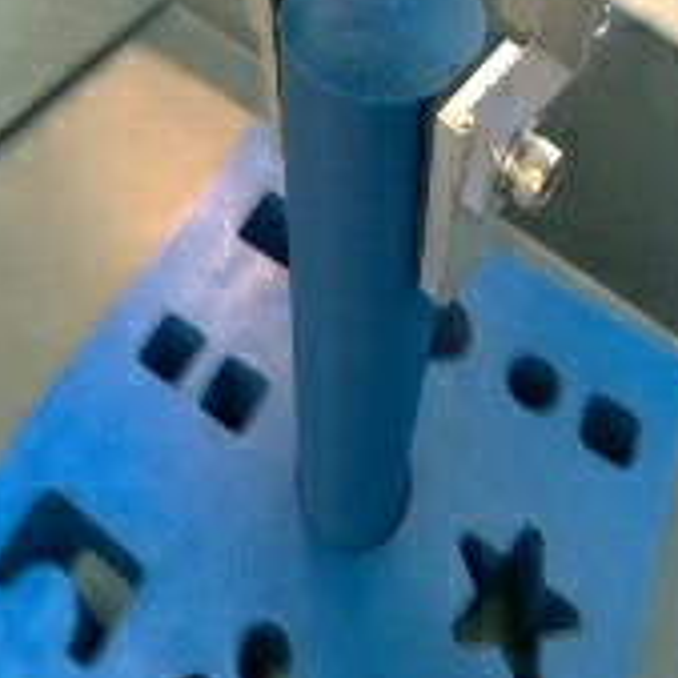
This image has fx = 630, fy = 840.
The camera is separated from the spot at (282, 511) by 0.231 metres.
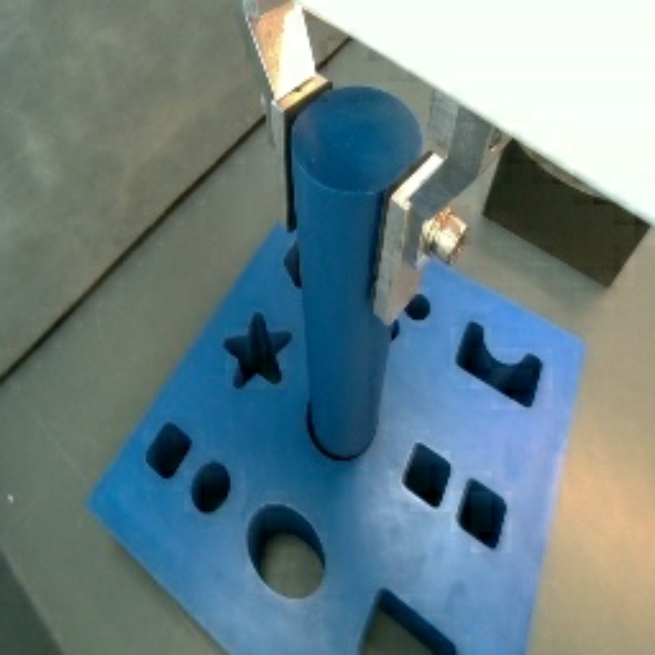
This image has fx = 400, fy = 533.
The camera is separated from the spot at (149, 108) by 0.379 metres.
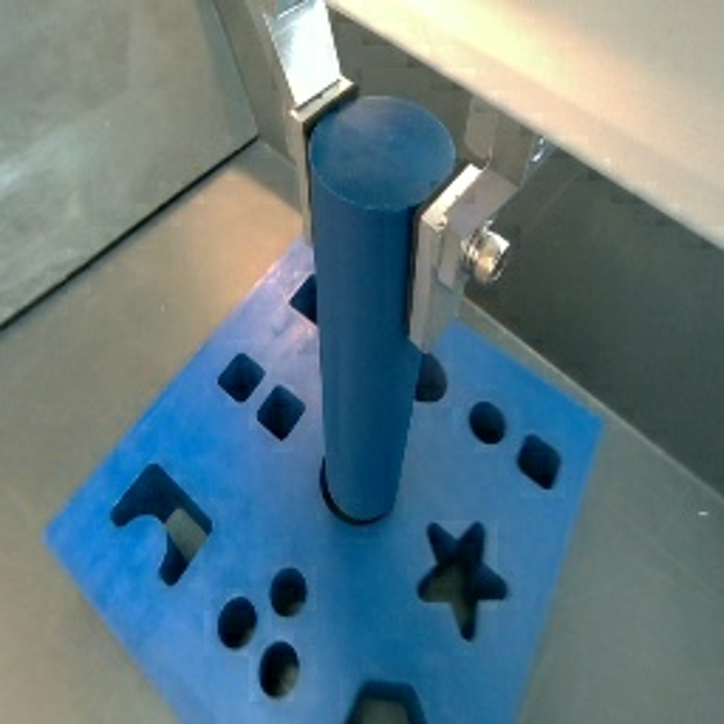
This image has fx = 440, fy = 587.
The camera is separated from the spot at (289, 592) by 0.233 metres.
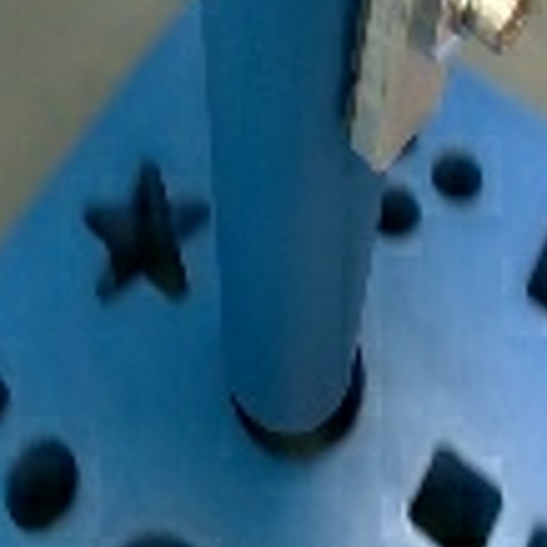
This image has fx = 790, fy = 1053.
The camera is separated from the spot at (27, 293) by 0.262 metres.
